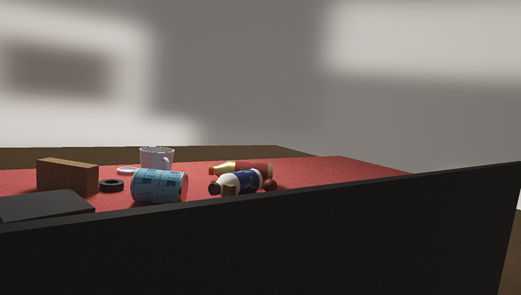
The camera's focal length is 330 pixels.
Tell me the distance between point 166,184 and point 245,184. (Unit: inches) around 8.1 inches
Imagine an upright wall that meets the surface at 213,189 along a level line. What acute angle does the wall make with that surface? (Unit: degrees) around 1 degree
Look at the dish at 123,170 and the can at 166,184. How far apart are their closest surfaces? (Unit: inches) around 7.5 inches
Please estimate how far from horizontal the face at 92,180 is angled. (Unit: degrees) around 90 degrees
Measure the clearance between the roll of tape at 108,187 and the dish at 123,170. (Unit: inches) around 4.3 inches
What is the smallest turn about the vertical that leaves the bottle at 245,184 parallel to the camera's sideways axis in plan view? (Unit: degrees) around 54 degrees
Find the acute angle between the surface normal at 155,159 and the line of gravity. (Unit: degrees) around 85 degrees
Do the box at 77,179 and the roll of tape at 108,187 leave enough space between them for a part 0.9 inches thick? no
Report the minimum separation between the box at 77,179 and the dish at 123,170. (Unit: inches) around 6.5 inches
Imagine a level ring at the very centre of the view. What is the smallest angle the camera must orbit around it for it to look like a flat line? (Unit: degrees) around 8 degrees
